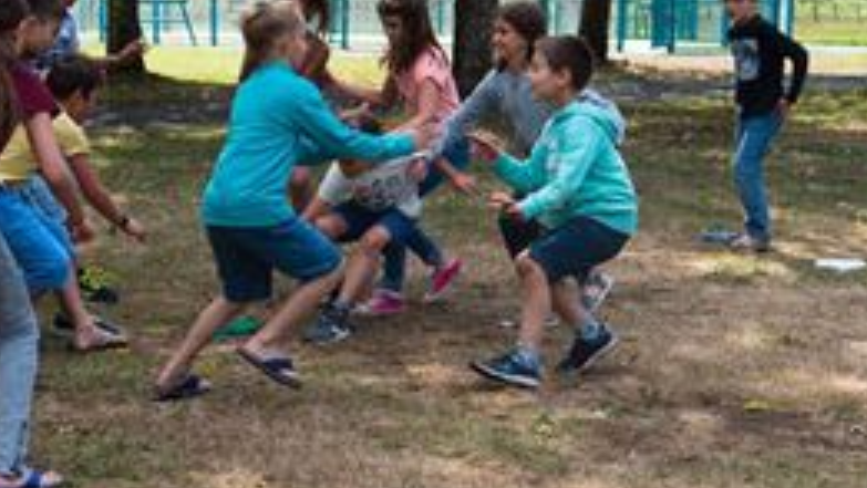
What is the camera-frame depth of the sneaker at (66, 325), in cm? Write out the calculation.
Edges: (51, 320), (120, 328)
Real span parallel to the image plane ≈ 31.8 cm
Span in pixels = √((120 - 51)² + (328 - 320)²) = 69 px
Focal length ≈ 1720 px
Distance from the camera = focal length × real span / span in pixels = 1720 × 31.8 / 69 = 792.7 cm
